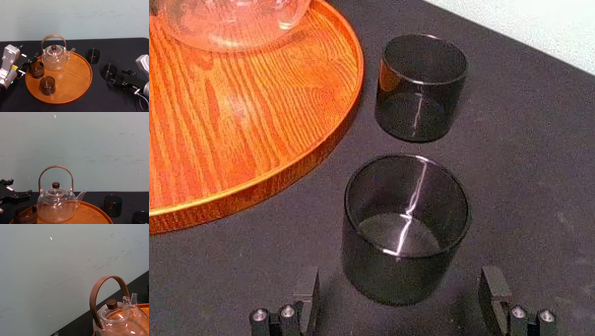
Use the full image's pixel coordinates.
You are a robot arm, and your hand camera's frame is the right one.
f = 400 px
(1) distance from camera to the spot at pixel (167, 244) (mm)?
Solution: About 241 millimeters from the camera.
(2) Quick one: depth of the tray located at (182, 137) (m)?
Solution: 0.292 meters, roughly.
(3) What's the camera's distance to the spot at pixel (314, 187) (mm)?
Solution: 278 millimeters.
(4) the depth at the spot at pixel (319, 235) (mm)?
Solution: About 252 millimeters.
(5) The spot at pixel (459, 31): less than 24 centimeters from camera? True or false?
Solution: false
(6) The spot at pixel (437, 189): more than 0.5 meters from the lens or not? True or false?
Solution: false
